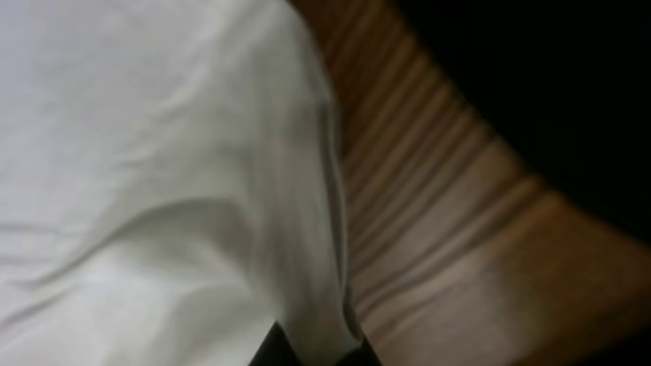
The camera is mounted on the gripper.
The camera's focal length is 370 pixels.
the point at (190, 44) distance from lens	16.8 cm
camera range to the point at (122, 18)	16.8 cm
the point at (82, 8) vs the point at (148, 142) nearer	the point at (82, 8)
the point at (512, 327) or the point at (364, 154) in front	the point at (364, 154)
